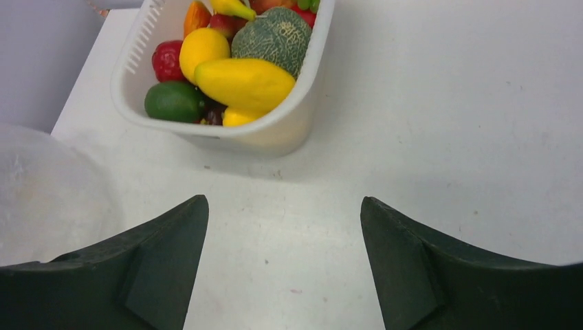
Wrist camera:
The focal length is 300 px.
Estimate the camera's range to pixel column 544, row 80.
around 40.7 cm
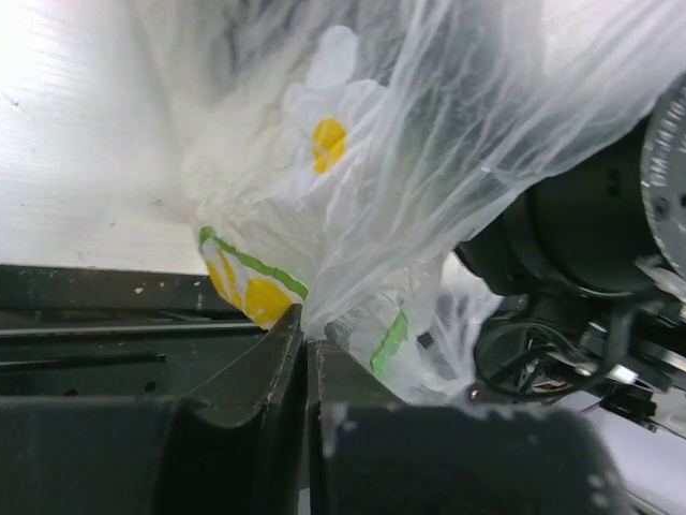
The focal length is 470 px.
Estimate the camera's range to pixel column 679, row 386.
around 18.9 cm
